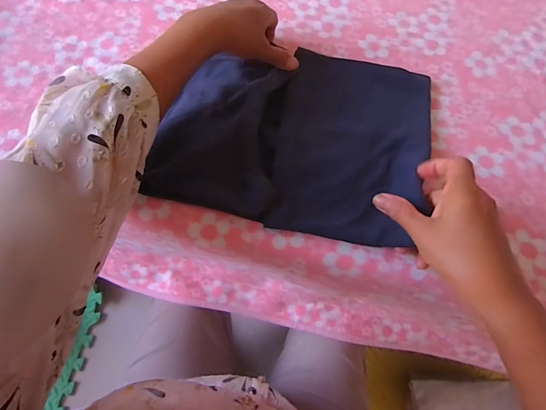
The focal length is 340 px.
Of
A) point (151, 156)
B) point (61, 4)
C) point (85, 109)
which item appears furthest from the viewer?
point (61, 4)

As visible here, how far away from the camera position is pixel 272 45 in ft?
1.339

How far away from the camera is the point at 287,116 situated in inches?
15.86

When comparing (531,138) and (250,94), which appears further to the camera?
(531,138)

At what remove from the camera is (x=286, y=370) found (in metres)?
0.578

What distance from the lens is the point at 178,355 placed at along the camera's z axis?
0.524 metres

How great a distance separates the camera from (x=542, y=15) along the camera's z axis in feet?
1.807

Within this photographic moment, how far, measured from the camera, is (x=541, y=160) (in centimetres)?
44.3

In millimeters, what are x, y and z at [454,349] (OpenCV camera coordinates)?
(302, 243, 603)

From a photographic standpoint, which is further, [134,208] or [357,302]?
[357,302]

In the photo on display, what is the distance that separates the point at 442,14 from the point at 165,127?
44.8 centimetres

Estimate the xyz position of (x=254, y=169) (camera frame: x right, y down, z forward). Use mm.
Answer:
(-21, -38, 363)

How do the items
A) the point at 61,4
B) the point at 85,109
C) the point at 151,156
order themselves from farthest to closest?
1. the point at 61,4
2. the point at 151,156
3. the point at 85,109

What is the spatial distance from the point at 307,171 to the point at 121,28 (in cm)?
32.7

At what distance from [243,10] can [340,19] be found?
0.679 ft

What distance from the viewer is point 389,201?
345mm

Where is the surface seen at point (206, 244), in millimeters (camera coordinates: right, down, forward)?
(-73, 43, 358)

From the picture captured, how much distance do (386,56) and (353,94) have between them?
10.2cm

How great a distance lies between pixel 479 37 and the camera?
0.515 m

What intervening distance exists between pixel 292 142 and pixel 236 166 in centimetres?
7.4

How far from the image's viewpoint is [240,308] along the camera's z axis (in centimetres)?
55.9

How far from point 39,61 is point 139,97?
248 millimetres

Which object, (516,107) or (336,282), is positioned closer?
(336,282)
